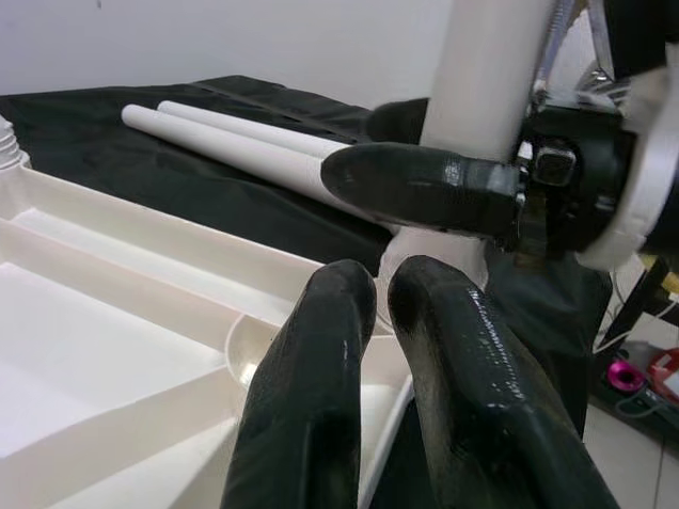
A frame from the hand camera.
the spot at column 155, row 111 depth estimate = 17.6 inches
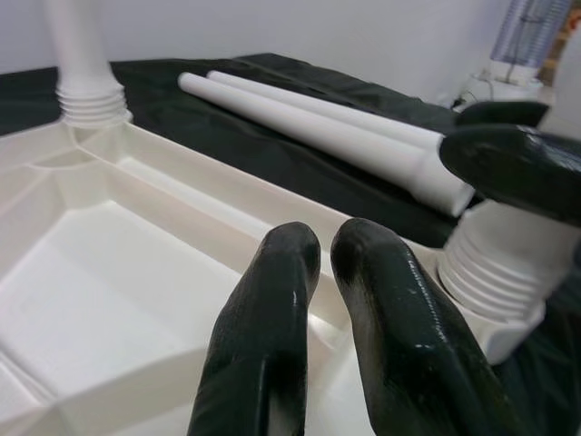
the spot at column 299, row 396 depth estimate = 2.4 inches
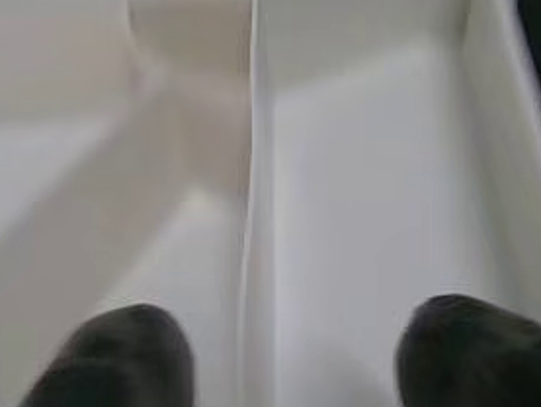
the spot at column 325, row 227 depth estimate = 6.1 inches
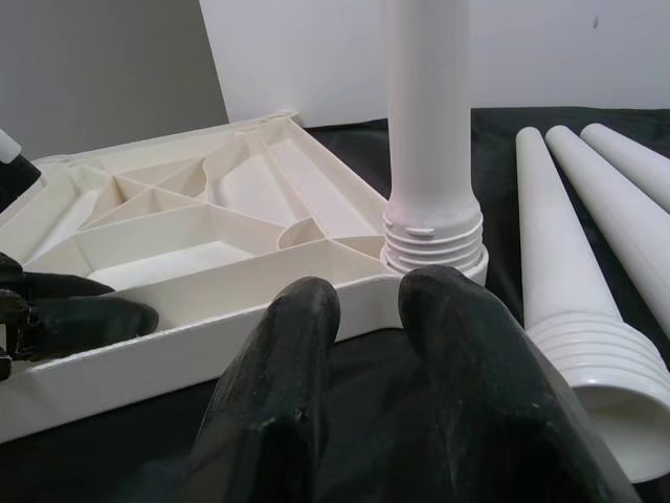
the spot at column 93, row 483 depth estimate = 5.6 inches
